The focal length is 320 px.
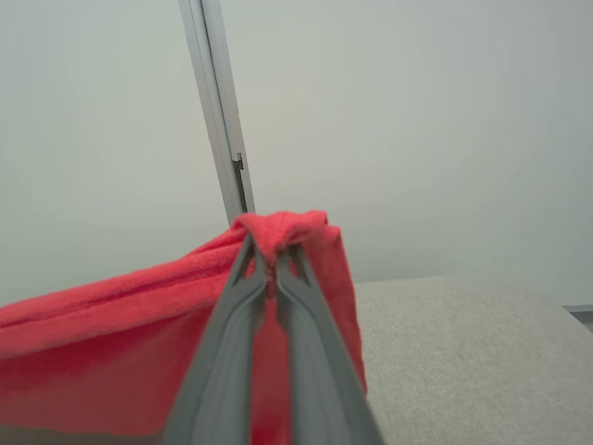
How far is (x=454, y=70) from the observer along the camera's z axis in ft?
1.83

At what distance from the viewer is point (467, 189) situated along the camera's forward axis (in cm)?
65.3

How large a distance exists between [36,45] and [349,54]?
0.58m

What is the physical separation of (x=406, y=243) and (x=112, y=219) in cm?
66.8

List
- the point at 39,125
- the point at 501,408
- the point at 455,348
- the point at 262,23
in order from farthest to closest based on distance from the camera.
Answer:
1. the point at 39,125
2. the point at 262,23
3. the point at 455,348
4. the point at 501,408

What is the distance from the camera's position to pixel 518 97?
0.57 m

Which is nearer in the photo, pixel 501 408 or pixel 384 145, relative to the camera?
pixel 501 408

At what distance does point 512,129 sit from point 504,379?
1.555 ft

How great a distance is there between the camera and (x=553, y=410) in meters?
0.28

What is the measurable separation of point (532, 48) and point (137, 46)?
0.68 m

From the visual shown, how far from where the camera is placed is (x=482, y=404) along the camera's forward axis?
0.948ft

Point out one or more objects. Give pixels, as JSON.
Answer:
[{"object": "cloth", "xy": [57, 360]}]

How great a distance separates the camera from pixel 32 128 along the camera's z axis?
2.027ft

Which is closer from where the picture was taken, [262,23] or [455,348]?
[455,348]

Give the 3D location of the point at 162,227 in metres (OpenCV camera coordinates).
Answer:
(-0.308, 0.011, 0.714)

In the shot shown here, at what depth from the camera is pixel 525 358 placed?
1.083 feet

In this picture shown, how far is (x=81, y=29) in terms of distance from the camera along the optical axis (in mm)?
538

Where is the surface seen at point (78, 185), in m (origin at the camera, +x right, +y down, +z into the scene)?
(-0.485, -0.083, 0.671)
